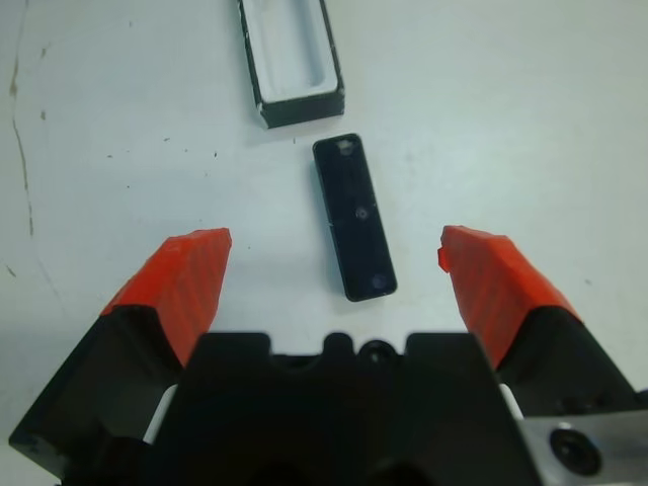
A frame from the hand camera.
- What distance is the surface at (244, 64) from the camera at (mm)? Leave out the unit.
= 182
- How far is it from the surface at (10, 422) over to the surface at (190, 435) (mm)? Leave out the unit.
= 203
- How far into the scene is the surface at (190, 435), counting from the camera (mm)? Leave out the unit.
= 44
- How long would a straight line from the surface at (354, 321) to the surface at (528, 193) be (mm)? Leave out the unit.
= 124
